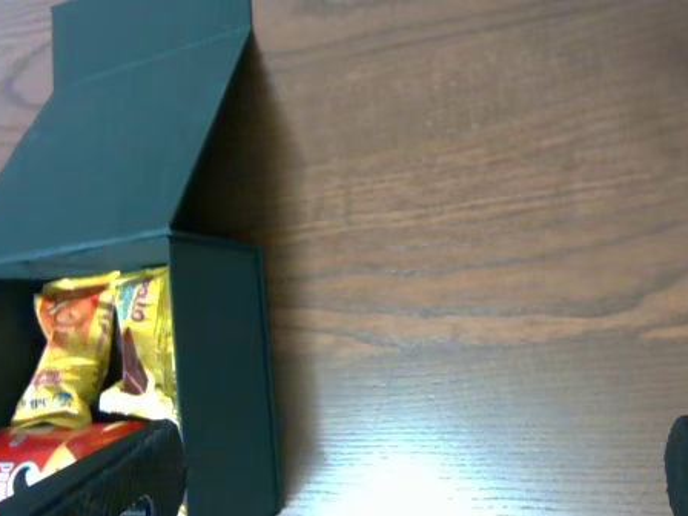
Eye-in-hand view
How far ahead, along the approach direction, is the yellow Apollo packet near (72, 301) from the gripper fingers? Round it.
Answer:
0.25 meters in the pointing direction.
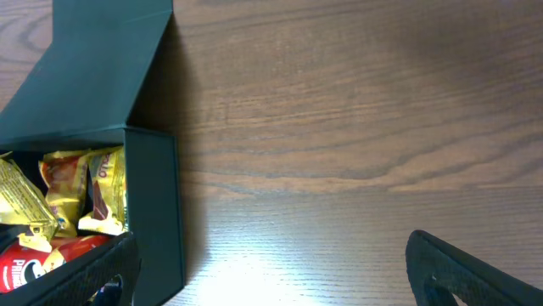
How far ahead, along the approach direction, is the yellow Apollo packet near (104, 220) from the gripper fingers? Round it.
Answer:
0.17 meters in the pointing direction.
